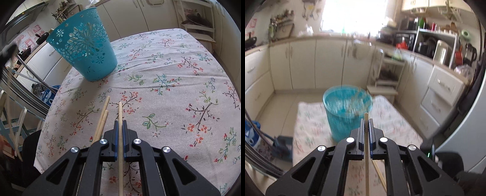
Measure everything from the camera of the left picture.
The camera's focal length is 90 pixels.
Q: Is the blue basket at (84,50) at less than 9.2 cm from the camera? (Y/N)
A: N
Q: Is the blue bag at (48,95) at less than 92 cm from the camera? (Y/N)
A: Y
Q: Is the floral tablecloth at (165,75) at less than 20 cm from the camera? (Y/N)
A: Y
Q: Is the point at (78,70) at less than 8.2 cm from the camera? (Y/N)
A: N
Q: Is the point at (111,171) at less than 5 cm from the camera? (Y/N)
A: N
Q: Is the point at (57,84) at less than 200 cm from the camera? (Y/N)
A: Y
